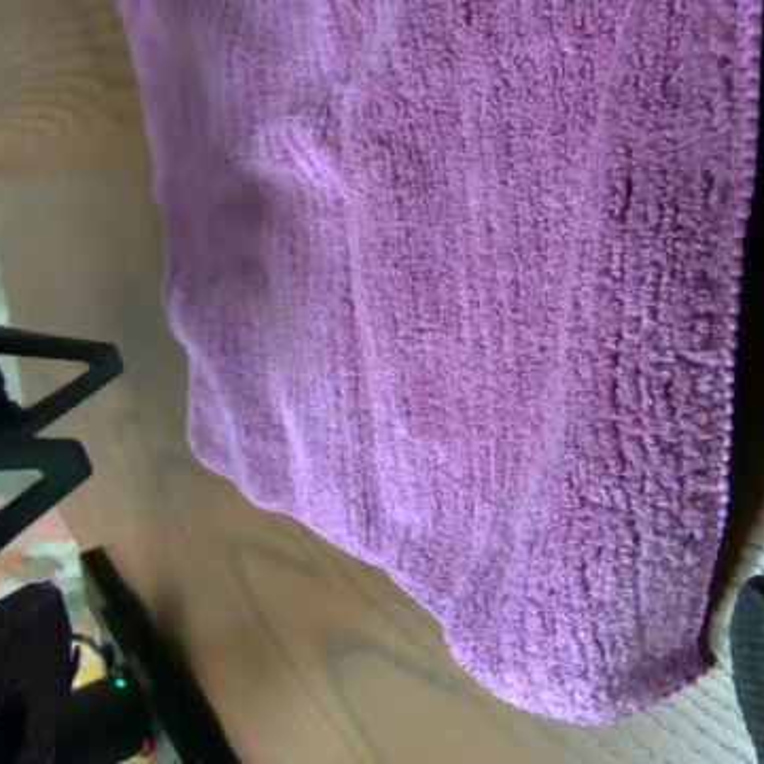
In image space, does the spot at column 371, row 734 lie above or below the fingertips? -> Below.
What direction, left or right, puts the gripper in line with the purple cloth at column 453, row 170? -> Right.
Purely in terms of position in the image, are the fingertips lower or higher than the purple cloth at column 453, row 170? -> Lower.
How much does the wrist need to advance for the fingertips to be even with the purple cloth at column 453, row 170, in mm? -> Approx. 104 mm.
